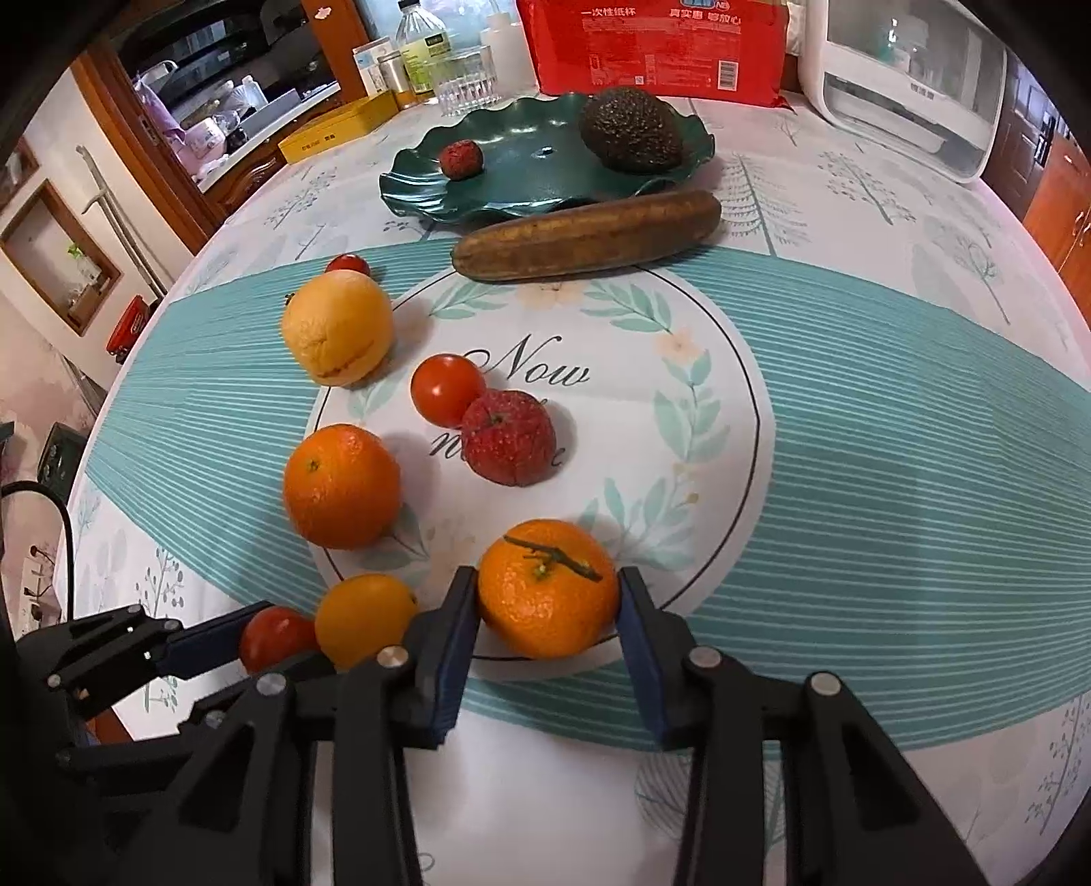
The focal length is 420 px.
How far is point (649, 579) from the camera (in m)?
0.127
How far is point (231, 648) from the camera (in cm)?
11.3
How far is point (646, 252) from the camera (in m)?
0.169
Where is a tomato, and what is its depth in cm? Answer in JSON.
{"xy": [449, 382], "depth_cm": 14.5}
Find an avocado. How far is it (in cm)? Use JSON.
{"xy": [626, 127], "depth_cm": 18.4}
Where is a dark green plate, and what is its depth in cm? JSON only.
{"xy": [539, 167], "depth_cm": 23.7}
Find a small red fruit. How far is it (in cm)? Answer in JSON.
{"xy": [509, 441], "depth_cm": 12.9}
